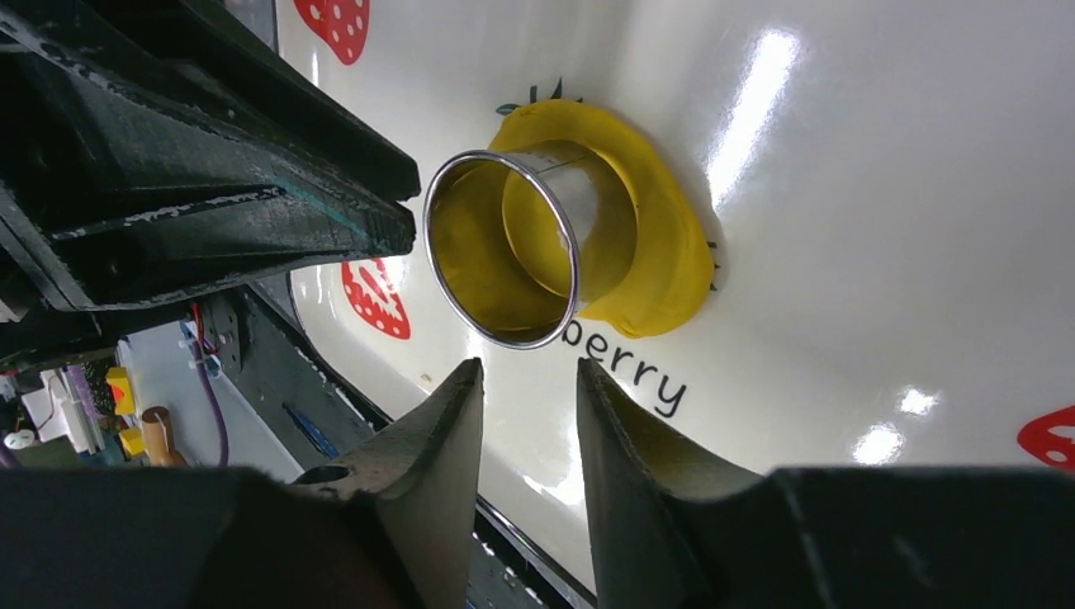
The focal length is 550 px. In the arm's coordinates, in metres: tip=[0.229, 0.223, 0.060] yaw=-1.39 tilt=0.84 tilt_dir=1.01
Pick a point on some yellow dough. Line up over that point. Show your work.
Yellow dough: at (658, 297)
Going straight down, the gripper lands at: (621, 320)
Offset right in the image ≈ 0.013 m
Offset up in the image ≈ 0.012 m
Image right, in the arm's axes = (cos(yaw), sin(yaw)) = (cos(-1.39), sin(-1.39)) = (0.180, -0.984)
Image up, in the arm's axes = (-sin(yaw), cos(yaw)) = (0.984, 0.180)
Move = offset right × image right + offset up × image up = 0.013 × (0.180, -0.984) + 0.012 × (0.984, 0.180) = (0.014, -0.011) m
Goal = tip + move = (0.229, 0.223) + (0.014, -0.011) = (0.243, 0.212) m
Distance to move = √(0.014² + (-0.011)²) = 0.018 m
Already lined up (within 0.02 m)? 0.018 < 0.02, so yes
